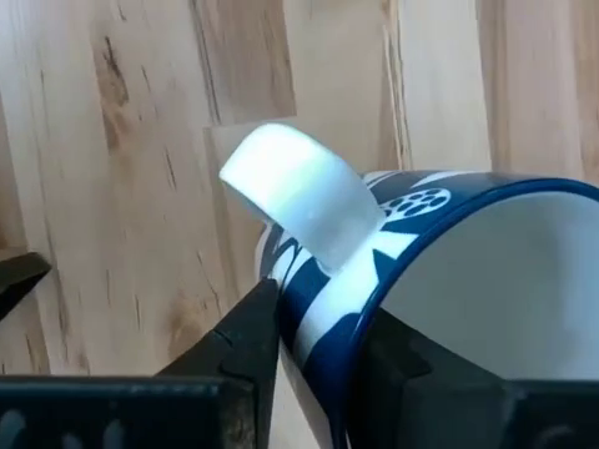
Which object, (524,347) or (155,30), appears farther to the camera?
(155,30)

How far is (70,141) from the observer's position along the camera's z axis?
0.578 feet

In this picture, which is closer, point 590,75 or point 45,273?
point 45,273

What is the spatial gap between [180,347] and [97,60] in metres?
0.137

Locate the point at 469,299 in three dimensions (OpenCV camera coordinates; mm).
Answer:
(52, 23, 128)

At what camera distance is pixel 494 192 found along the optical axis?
0.264 feet

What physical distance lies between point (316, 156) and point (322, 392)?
0.048m

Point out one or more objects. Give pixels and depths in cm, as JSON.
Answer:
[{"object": "blue-and-white mug", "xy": [492, 287], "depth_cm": 12.7}, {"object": "white handle", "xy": [297, 187], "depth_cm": 8.5}]

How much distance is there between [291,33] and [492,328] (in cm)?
14.5

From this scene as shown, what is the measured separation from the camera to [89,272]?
18.0cm

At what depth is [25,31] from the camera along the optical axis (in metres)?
0.172

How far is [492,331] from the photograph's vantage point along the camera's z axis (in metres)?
0.129

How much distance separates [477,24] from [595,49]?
0.188ft

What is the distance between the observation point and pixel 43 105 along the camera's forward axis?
6.85 inches

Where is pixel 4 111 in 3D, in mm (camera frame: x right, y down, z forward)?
(-134, -51, 172)

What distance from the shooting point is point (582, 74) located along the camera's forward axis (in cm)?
19.8

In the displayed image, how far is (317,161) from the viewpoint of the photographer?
8.6cm

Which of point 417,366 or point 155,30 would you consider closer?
point 417,366
